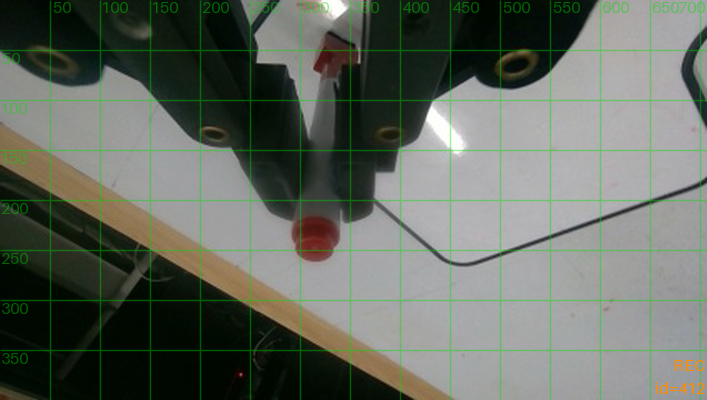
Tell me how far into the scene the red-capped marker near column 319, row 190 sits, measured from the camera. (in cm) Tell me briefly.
Looks like 9.1 cm.

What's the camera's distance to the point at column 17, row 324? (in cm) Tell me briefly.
Depth: 115.4 cm.

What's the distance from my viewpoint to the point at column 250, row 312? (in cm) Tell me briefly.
Around 184.3 cm.

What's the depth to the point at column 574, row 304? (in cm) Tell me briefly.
About 27.5 cm from the camera.

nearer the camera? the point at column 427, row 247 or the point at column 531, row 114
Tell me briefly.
The point at column 531, row 114.

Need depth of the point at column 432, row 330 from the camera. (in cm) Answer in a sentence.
Its depth is about 34.8 cm.

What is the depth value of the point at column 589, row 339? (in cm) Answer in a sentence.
It's 30.5 cm away.

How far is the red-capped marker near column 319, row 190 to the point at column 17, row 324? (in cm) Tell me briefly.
Best guess: 155.8 cm.

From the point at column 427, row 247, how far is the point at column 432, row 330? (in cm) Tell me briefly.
About 13.2 cm apart.

